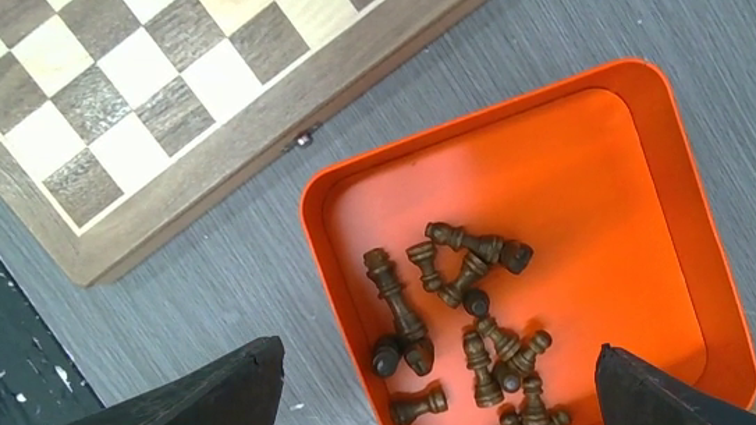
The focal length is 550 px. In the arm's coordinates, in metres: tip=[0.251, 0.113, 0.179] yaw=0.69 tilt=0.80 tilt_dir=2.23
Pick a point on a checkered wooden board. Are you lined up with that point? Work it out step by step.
Checkered wooden board: at (137, 56)
Spot straight below the gripper: (433, 297)
Error right in the picture: about -0.152 m
Error up in the picture: about 0.124 m
Picture right, in the arm's axes = (cos(yaw), sin(yaw)) = (cos(0.69), sin(0.69)) = (0.771, 0.637)
Picture up, in the arm's axes = (-sin(yaw), cos(yaw)) = (-0.637, 0.771)
Move = error right * picture right + error up * picture up = -0.152 * (0.771, 0.637) + 0.124 * (-0.637, 0.771) = (-0.196, -0.001) m
Target = tip + move = (0.251, 0.113) + (-0.196, -0.001) = (0.055, 0.112) m
Length of the move = sqrt((-0.196)^2 + (-0.001)^2) = 0.196 m
Lined up (within 0.02 m)? 0.196 >= 0.02, so no
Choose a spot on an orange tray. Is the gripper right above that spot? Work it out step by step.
Orange tray: at (577, 167)
Spot straight below the gripper: (433, 297)
Error right in the picture: about 0.080 m
Error up in the picture: about 0.074 m
Picture right, in the arm's axes = (cos(yaw), sin(yaw)) = (cos(0.69), sin(0.69)) = (0.771, 0.637)
Picture up, in the arm's axes = (-sin(yaw), cos(yaw)) = (-0.637, 0.771)
Move = error right * picture right + error up * picture up = 0.080 * (0.771, 0.637) + 0.074 * (-0.637, 0.771) = (0.015, 0.108) m
Target = tip + move = (0.251, 0.113) + (0.015, 0.108) = (0.266, 0.221) m
Length of the move = sqrt(0.015^2 + 0.108^2) = 0.109 m
Lined up (within 0.02 m)? 0.109 >= 0.02, so no
